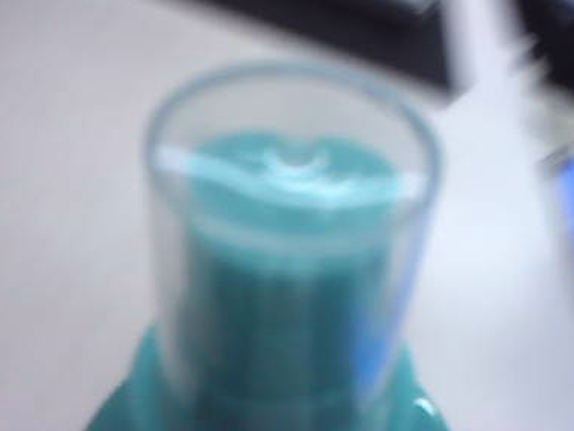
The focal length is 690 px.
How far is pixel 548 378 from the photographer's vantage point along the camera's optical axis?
0.236 meters

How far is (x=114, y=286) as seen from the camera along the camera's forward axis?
0.203 m

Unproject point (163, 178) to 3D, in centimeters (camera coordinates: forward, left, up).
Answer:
(23.5, 4.1, 1.2)

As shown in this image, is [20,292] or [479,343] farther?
[479,343]

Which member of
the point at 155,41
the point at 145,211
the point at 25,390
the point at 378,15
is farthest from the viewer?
the point at 378,15

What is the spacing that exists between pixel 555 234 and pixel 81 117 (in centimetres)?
20.3

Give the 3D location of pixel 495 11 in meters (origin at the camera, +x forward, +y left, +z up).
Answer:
(0.467, -0.144, 0.141)

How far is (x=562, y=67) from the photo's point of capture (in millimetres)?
1202

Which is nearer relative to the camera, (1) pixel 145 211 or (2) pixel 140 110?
(1) pixel 145 211

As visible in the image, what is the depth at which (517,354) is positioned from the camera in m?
0.239

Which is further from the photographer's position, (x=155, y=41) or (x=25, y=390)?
(x=155, y=41)

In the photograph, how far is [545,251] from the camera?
11.40 inches

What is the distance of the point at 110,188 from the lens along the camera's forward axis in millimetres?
230

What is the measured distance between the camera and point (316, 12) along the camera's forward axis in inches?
14.32

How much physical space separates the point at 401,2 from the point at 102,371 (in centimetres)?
26.7

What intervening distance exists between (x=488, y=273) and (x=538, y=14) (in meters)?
1.188

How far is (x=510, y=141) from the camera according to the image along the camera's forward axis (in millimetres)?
345

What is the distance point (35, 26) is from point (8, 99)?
0.049 metres

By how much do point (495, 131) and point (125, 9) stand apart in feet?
0.616

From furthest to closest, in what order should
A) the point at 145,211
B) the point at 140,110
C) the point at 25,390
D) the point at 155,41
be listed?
the point at 155,41 → the point at 140,110 → the point at 145,211 → the point at 25,390

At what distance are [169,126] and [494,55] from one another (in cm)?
24.4

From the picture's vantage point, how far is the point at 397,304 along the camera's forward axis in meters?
0.228

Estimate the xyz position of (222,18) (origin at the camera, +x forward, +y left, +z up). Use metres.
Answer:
(0.331, 0.030, 0.094)
